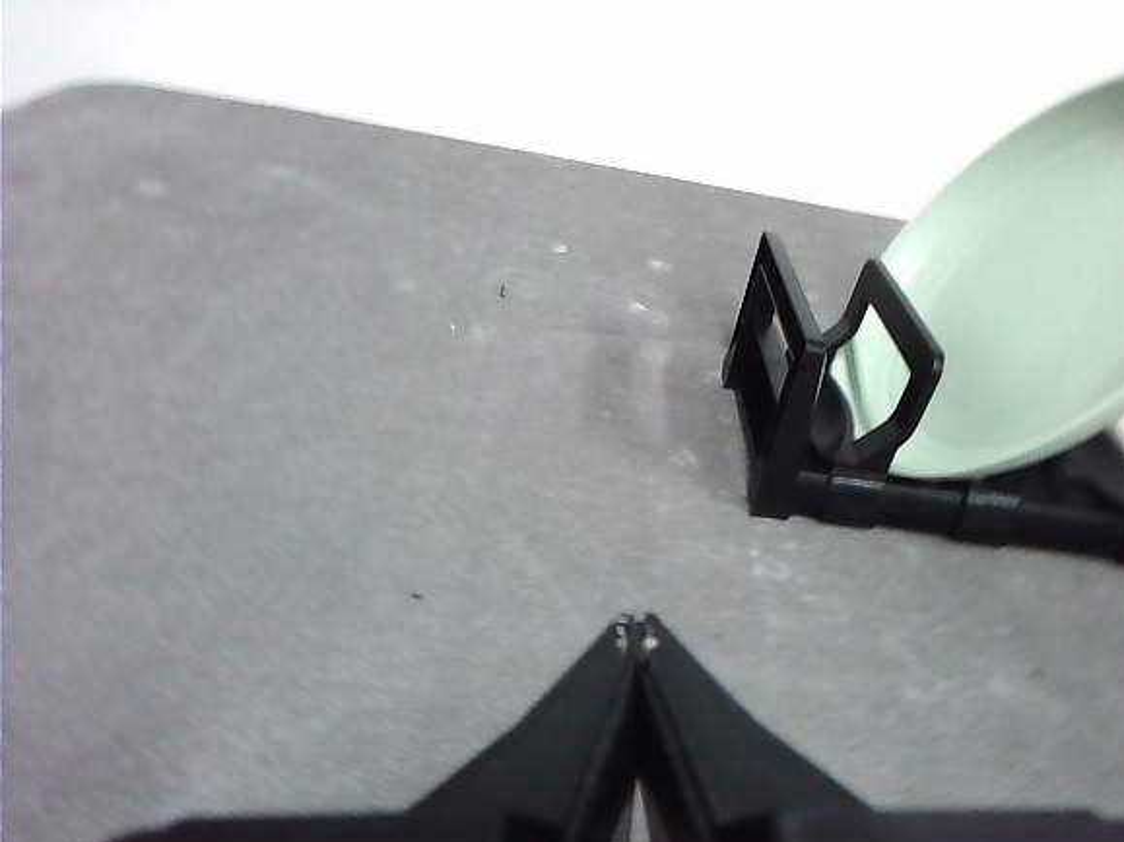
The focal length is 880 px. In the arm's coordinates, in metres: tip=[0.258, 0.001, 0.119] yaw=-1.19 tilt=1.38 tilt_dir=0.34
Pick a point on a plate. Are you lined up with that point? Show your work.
Plate: at (1072, 266)
Spot straight below the gripper: below the image
Error right in the image ≈ 0.187 m
Error up in the image ≈ 0.261 m
Image right, in the arm's axes = (cos(yaw), sin(yaw)) = (cos(-1.19), sin(-1.19)) = (0.372, -0.928)
Image up, in the arm's axes = (-sin(yaw), cos(yaw)) = (0.928, 0.372)
Move = error right * image right + error up * image up = 0.187 * (0.372, -0.928) + 0.261 * (0.928, 0.372) = (0.312, -0.076) m
Goal = tip + move = (0.258, 0.001) + (0.312, -0.076) = (0.570, -0.075) m
Distance to move = sqrt(0.312^2 + (-0.076)^2) = 0.321 m
Lined up (within 0.02 m)? 0.321 >= 0.02, so no
